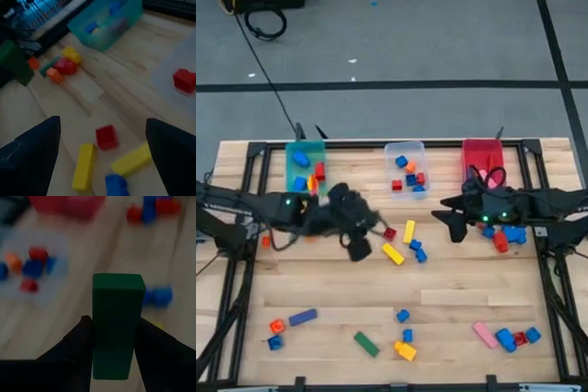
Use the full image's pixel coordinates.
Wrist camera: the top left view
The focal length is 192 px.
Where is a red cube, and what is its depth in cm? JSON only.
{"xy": [106, 136], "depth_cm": 32.2}
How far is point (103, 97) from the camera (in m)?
0.405
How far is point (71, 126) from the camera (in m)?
0.395
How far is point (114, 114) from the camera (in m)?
0.367
